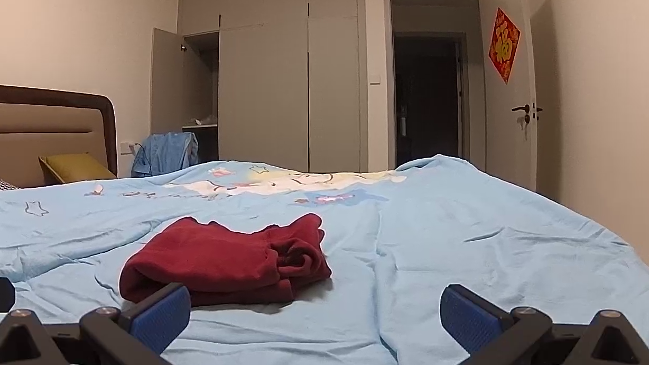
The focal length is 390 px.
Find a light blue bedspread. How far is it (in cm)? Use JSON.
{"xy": [427, 226], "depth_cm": 72.5}
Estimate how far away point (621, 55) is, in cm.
153.0
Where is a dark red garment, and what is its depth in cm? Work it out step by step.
Pixel: (224, 266)
Edge pixels: (125, 263), (325, 257)
Span in the image = √((325 - 125)² + (263 - 257)²) = 200 px
Real span ≈ 22.7 cm
Depth = focal length × real span / span in the image = 390 × 22.7 / 200 = 44.3 cm
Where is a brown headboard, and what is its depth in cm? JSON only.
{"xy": [13, 128], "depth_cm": 161.2}
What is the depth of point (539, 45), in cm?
263.5
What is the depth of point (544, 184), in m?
2.730
